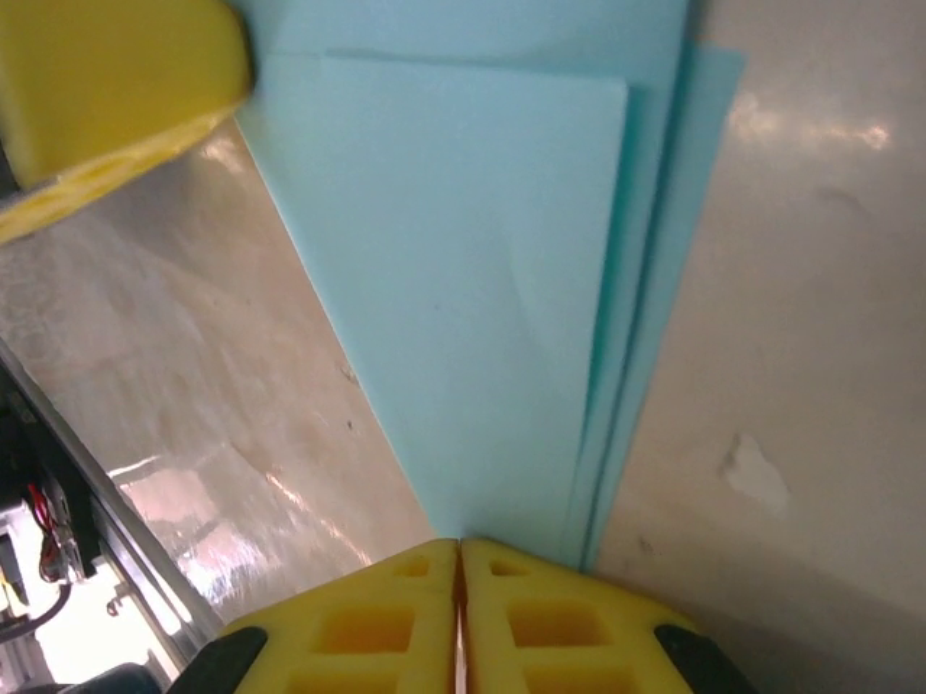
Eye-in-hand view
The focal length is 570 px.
With depth held fixed, what translation aligns the gripper with the spot @ (478, 289)? 0.1cm right / 4.6cm up
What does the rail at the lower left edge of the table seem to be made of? Metal
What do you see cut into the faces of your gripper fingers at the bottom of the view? They have a pattern of roughly rectangular recesses.
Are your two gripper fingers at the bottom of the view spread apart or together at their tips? Together at the tips
How much approach distance remains between the fingertips and the spot @ (478, 289)? 0.5cm
